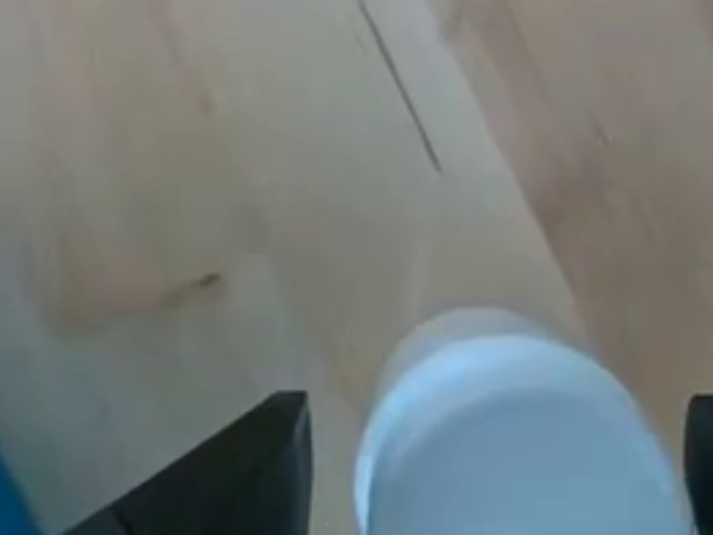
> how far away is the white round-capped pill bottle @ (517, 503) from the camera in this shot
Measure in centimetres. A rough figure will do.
9
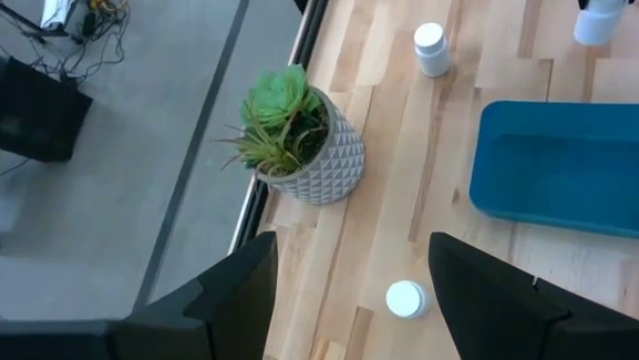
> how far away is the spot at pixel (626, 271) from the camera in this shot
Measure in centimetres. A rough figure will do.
36
